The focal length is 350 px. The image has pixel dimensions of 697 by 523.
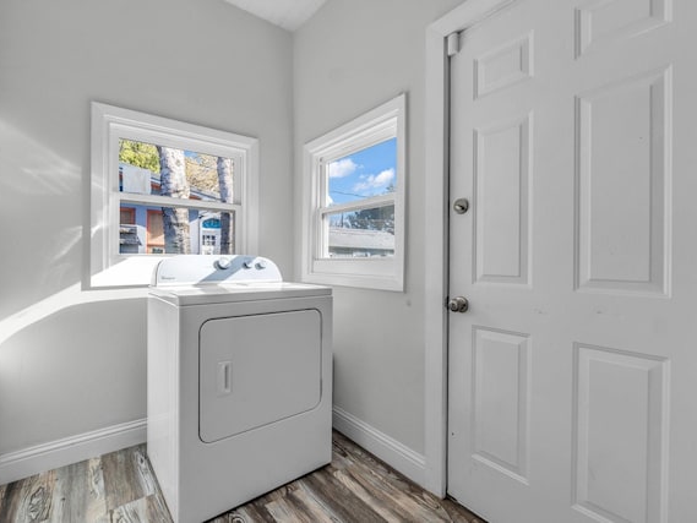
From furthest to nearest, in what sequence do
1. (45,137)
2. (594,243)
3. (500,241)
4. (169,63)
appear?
(169,63) > (45,137) > (500,241) > (594,243)

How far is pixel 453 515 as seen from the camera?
1466 mm

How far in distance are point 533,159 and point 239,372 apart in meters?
1.42

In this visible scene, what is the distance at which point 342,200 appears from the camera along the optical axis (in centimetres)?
232

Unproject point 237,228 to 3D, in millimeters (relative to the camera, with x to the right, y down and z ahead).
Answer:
(-777, -230, 2409)

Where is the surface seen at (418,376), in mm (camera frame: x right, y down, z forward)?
(330, 549, 1689)

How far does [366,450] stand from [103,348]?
1537mm

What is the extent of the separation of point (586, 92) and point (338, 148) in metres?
1.39

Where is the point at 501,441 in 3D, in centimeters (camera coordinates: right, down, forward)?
(59, 70, 139)

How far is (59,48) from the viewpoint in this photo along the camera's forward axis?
1.72 metres

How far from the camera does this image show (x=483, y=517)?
4.74ft

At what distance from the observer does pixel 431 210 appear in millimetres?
1602

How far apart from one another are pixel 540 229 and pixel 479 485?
106 centimetres

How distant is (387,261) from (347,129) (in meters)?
0.83

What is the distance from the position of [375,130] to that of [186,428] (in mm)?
1729

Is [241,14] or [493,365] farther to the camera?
[241,14]

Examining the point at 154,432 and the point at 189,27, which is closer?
the point at 154,432

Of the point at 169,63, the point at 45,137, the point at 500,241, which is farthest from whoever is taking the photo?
the point at 169,63

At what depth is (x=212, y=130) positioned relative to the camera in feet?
7.22

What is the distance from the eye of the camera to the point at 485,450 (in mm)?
1440

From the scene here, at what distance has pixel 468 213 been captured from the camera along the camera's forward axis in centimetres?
150

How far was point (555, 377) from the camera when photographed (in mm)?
1239
